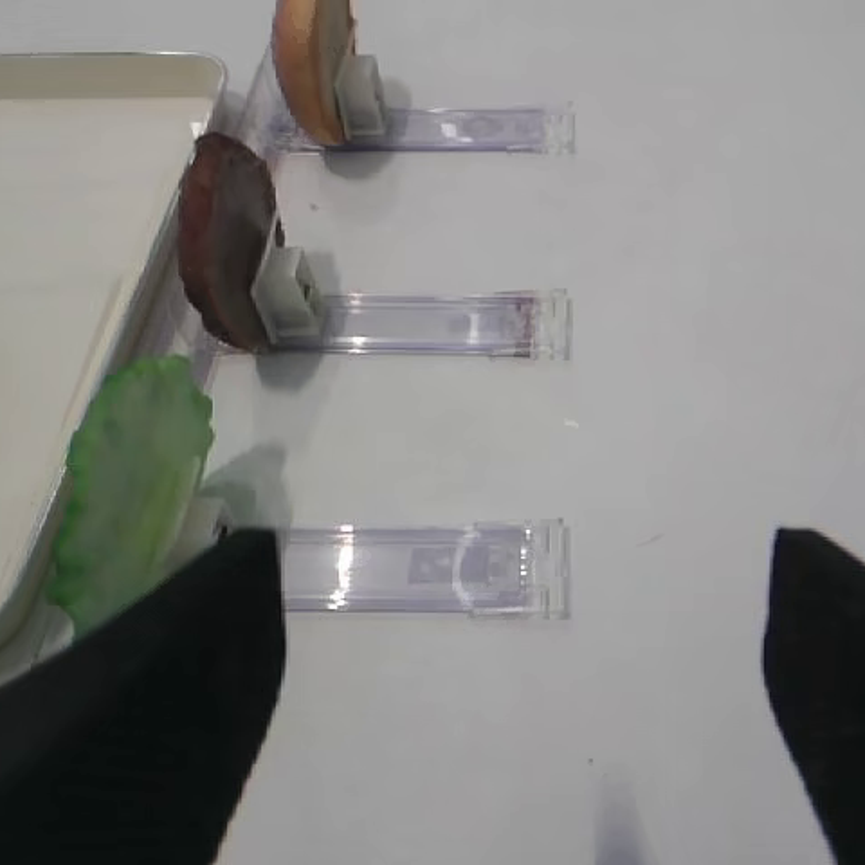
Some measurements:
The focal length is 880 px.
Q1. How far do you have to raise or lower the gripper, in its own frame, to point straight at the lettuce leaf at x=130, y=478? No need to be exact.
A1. 6 centimeters down

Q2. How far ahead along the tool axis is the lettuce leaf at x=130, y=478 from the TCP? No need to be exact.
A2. 15 centimeters

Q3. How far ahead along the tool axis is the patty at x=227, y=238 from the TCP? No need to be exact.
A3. 25 centimeters

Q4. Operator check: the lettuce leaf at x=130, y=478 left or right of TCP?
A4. Left

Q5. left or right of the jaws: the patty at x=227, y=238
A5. Left

